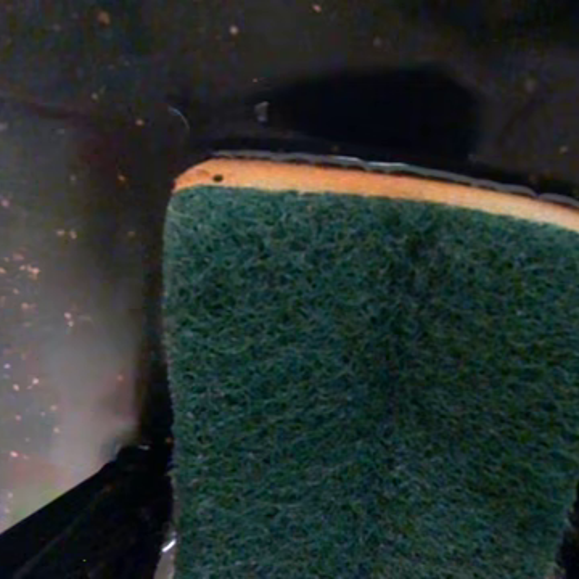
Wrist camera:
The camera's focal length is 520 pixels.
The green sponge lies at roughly 75 mm from the camera.
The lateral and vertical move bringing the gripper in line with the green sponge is 7 mm to the right and 27 mm up.
